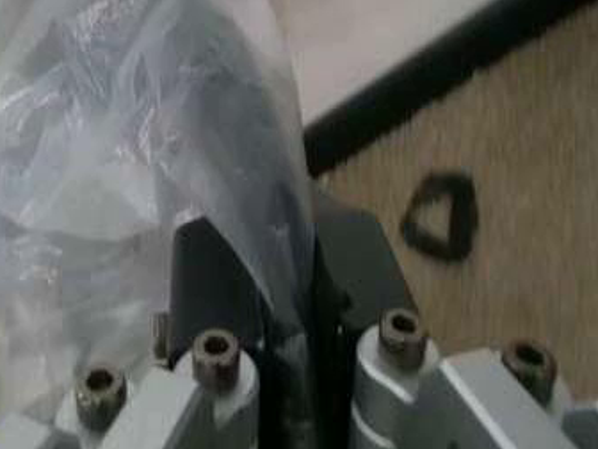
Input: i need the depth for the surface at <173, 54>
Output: 111 mm
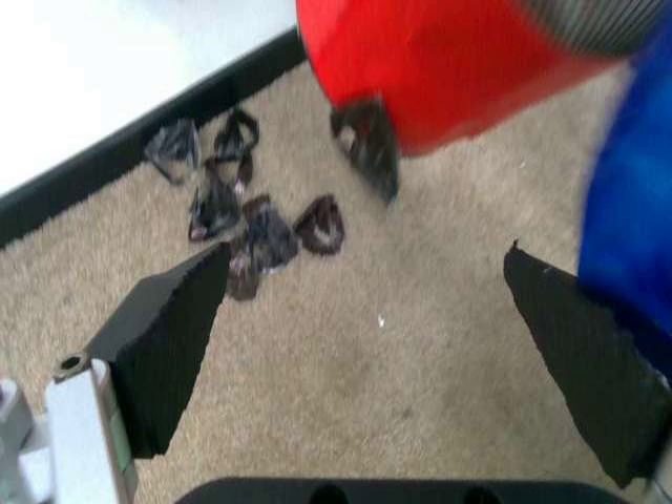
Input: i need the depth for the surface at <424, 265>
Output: 435 mm
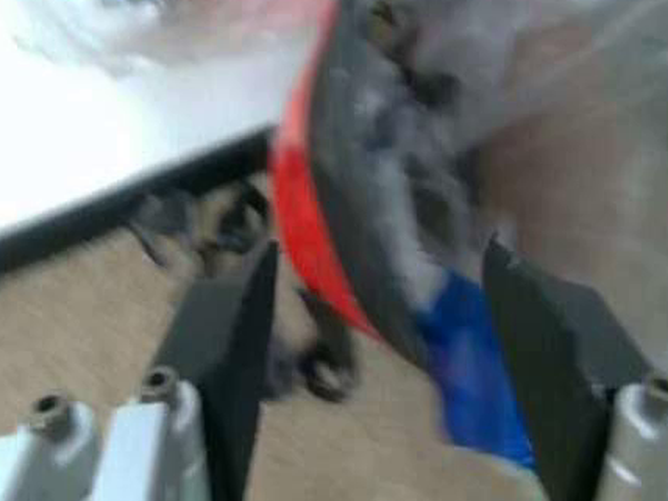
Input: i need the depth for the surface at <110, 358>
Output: 500 mm
